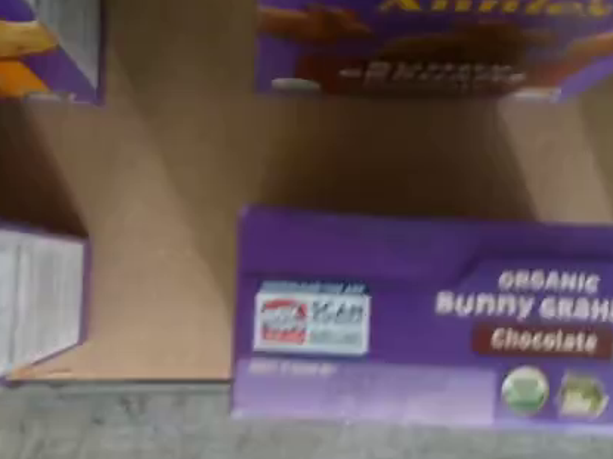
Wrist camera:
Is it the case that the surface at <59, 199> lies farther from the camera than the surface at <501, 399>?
yes
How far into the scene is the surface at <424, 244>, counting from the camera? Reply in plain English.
That's 19.7 cm.
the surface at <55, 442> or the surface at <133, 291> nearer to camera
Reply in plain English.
The surface at <133, 291> is nearer.
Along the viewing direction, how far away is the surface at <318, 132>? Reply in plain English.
40.2 cm from the camera.
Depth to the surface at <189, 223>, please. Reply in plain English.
Approximately 39.6 cm.
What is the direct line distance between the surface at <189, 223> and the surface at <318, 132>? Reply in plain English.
I get 7.1 cm.
